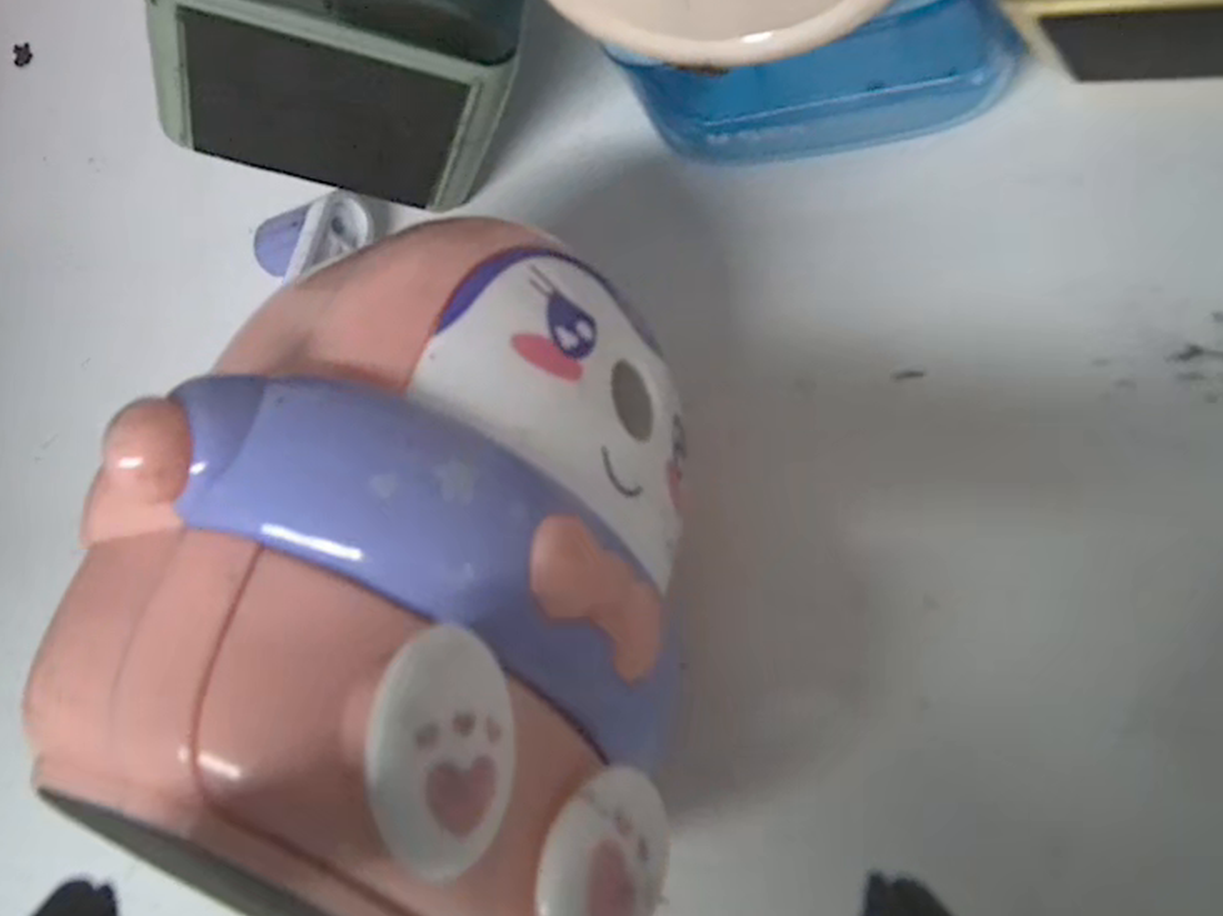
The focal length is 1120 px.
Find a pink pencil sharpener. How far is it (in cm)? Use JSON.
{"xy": [357, 653], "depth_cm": 10.2}
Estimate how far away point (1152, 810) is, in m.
0.124
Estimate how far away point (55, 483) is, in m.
0.232
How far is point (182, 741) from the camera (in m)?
0.099
